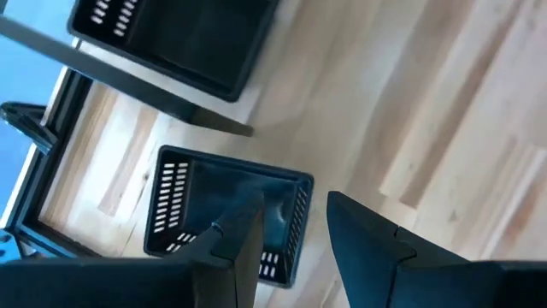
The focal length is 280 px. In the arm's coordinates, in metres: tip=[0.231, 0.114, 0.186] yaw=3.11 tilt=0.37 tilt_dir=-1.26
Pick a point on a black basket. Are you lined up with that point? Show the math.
Black basket: at (194, 38)
Going straight down, the gripper lands at: (308, 177)
Error right in the image ≈ -0.115 m
Error up in the image ≈ 0.139 m
Image right, in the arm's axes = (cos(yaw), sin(yaw)) = (cos(3.11), sin(3.11)) = (-1.000, 0.032)
Image up, in the arm's axes = (-sin(yaw), cos(yaw)) = (-0.032, -1.000)
Move = error right × image right + error up × image up = -0.115 × (-1.000, 0.032) + 0.139 × (-0.032, -1.000) = (0.111, -0.143) m
Goal = tip + move = (0.231, 0.114) + (0.111, -0.143) = (0.342, -0.029) m
Length of the move = √(0.111² + (-0.143)²) = 0.181 m
Lined up (within 0.02 m)? 0.181 ≥ 0.02, so no
